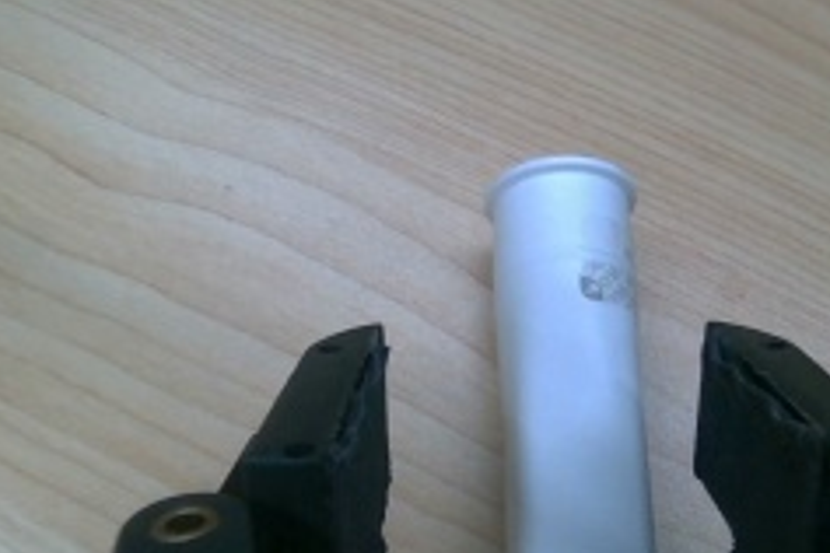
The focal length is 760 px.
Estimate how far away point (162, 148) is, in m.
0.152
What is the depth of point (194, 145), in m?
0.153
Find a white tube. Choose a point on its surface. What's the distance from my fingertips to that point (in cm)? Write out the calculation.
Where the fingertips would meet: pixel (542, 373), depth ~ 11.2 cm
White tube: pixel (576, 453), depth ~ 11.2 cm
Ahead = object depth - fingertip depth = 11.2 - 11.2 = 0.0 cm
Right of the fingertips ~ 0.5 cm
Down from the fingertips ~ 1.2 cm
Straight-line distance = sqrt(ahead**2 + right**2 + down**2) = sqrt(0.0**2 + 0.5**2 + 1.2**2) = 1.3 cm
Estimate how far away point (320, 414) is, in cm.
7.7
